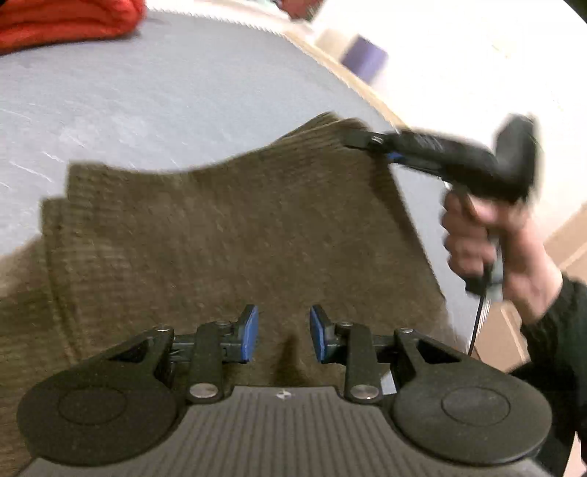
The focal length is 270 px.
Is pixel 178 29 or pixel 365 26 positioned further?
pixel 365 26

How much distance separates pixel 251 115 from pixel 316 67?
2.400 ft

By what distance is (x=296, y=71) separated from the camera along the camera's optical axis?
2.607 ft

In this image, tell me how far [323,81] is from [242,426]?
1044 mm

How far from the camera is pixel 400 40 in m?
1.079

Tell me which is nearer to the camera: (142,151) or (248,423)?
(248,423)

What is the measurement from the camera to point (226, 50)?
67.6cm

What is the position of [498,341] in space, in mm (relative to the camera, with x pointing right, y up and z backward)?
(1043, -459, -983)

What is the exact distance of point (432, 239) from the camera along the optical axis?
501mm

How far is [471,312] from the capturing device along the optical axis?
0.424 m

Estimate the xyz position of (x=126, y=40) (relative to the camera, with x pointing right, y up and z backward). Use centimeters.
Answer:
(-43.2, 56.2, -48.8)

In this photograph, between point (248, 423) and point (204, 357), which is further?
point (204, 357)

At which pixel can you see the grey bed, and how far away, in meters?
[154, 95], 0.383 meters

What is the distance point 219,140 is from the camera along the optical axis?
382mm

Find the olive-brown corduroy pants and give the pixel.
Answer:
(228,235)

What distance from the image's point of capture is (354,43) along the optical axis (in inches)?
43.95

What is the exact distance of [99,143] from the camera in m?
0.275

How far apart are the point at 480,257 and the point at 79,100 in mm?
589

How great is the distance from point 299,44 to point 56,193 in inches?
54.67
